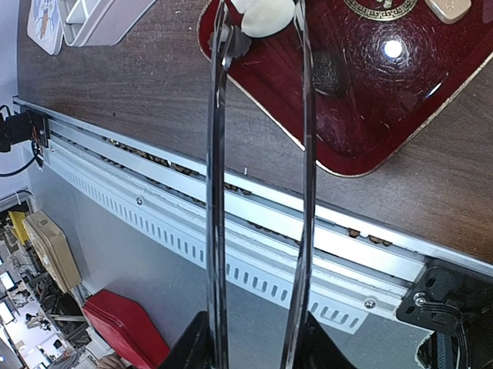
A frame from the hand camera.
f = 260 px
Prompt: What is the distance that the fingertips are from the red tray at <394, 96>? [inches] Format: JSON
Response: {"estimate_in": 6.0}

